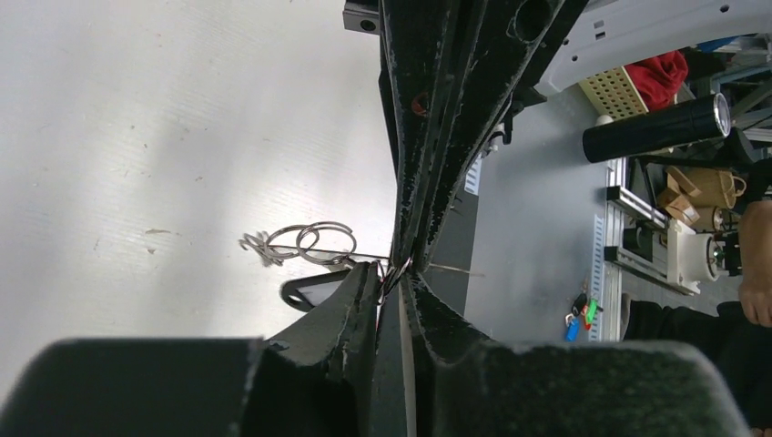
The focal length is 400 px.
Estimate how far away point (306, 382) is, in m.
0.046
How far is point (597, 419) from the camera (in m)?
0.030
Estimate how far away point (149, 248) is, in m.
0.315
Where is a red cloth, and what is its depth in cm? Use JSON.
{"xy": [657, 73], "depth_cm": 78.8}
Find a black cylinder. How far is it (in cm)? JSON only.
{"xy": [690, 122], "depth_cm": 62.4}
